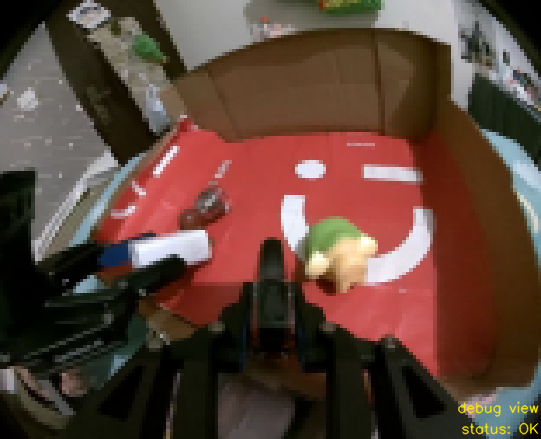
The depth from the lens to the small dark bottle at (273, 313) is 8.9 cm.
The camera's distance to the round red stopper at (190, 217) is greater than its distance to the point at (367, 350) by 11.4 cm.
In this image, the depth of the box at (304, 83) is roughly 19.4 cm.
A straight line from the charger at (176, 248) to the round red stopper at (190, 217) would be 4.8 cm long.
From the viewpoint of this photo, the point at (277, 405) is 8.3 cm away.
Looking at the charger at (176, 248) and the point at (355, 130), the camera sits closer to the charger at (176, 248).
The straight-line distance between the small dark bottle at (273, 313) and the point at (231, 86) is 27.4 cm.
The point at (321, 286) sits 13.5 cm from the camera.
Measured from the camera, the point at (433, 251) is 11.9 cm away.
